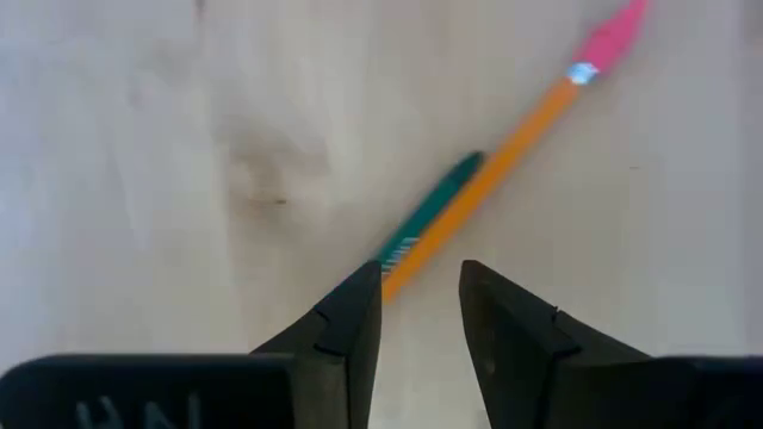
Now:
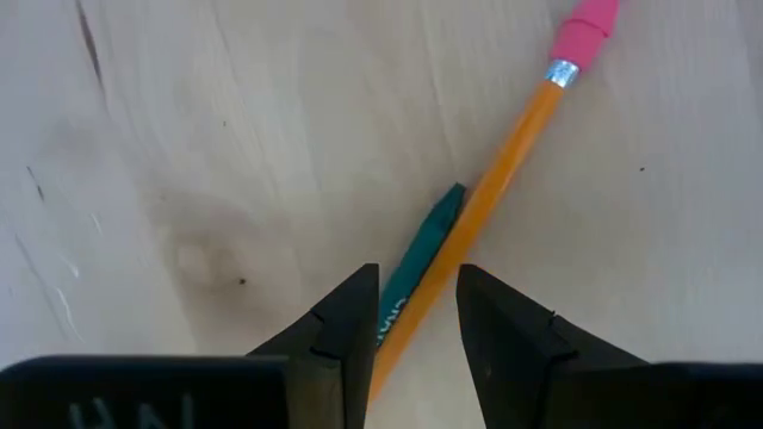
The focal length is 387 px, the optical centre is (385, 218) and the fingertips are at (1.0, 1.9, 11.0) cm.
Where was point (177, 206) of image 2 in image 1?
[238, 127]
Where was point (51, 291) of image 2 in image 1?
[118, 187]
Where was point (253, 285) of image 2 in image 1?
[291, 206]
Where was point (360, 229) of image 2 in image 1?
[388, 172]
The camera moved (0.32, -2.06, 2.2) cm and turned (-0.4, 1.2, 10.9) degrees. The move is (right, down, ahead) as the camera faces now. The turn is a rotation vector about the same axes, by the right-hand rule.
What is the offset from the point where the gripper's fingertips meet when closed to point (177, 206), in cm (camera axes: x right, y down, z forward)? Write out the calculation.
Same point in image 1: (238, 127)
Lens distortion: small
Without the rotation = (238, 127) rotated by (0.4, -1.2, -10.9) degrees = (213, 154)
Disparity in y = 154 - 206 = -52 px
Pixels from centre = 154 - 218 = -64 px
Depth = (focal length * move down - pixels from centre * move ahead) / disparity = (387 * (-2.06) - (-64) * 2.2) / (-52) = (-797.22 - (-140.8)) / (-52) = -656.42 / (-52) = 12.6 cm
Right of the camera = (x - centre x) * depth / focal length = (177 - 385) * 12.6 / 387 = -6.8 cm
Down from the camera = (y - centre y) * depth / focal length = (206 - 218) * 12.6 / 387 = -0.4 cm
Offset = (right, down, depth) - fingertips = (-6.8, -0.4, 12.6) - (1.0, 1.9, 11.0) = (-7.8, -2.3, 1.6) cm
Is that point where the fingertips would close? no
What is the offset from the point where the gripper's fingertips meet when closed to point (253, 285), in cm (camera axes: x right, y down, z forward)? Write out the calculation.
Same point in image 1: (291, 206)
Lens distortion: small
Without the rotation = (291, 206) rotated by (0.4, -1.2, -10.9) degrees = (282, 222)
Disparity in y = 222 - 285 = -63 px
Pixels from centre = 222 - 218 = 4 px
Depth = (focal length * move down - pixels from centre * move ahead) / disparity = (387 * (-2.06) - 4 * 2.2) / (-63) = (-797.22 - 8.8) / (-63) = -806.02 / (-63) = 12.8 cm
Right of the camera = (x - centre x) * depth / focal length = (253 - 385) * 12.8 / 387 = -4.4 cm
Down from the camera = (y - centre y) * depth / focal length = (285 - 218) * 12.8 / 387 = 2.2 cm
Offset = (right, down, depth) - fingertips = (-4.4, 2.2, 12.8) - (1.0, 1.9, 11.0) = (-5.4, 0.3, 1.8) cm
Is that point where the fingertips would close? no
